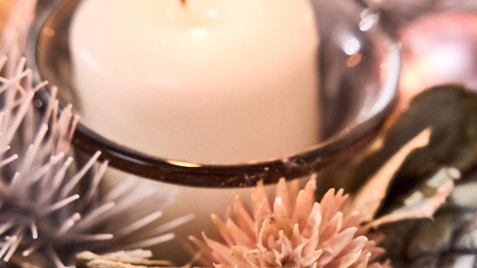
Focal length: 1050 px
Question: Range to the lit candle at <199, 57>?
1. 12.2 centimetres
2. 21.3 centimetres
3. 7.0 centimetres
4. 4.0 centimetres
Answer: 2

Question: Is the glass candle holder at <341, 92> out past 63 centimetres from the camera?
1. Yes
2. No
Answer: 2

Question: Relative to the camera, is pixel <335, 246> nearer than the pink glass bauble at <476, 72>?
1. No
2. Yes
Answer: 2

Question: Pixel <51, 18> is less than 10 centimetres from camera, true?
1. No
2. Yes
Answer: 1

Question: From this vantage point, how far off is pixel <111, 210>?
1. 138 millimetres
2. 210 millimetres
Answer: 2

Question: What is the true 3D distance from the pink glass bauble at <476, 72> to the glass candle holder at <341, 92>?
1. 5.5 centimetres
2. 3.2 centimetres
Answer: 2

